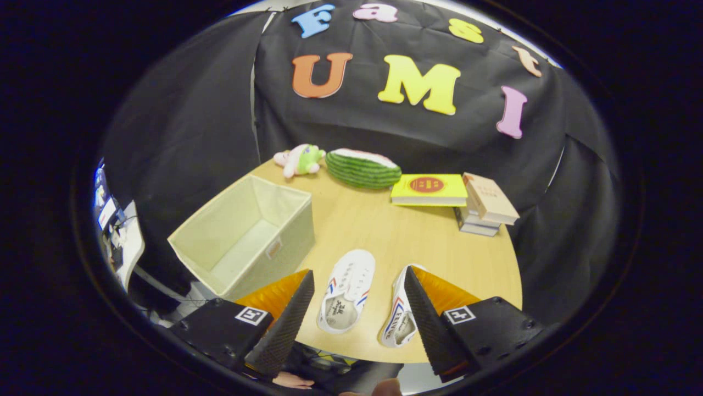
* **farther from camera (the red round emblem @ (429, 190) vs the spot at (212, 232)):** The red round emblem @ (429, 190).
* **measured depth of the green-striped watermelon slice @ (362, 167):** 60.6cm.
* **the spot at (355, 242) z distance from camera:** 48.2cm.
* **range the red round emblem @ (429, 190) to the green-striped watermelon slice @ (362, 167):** 24.9cm.
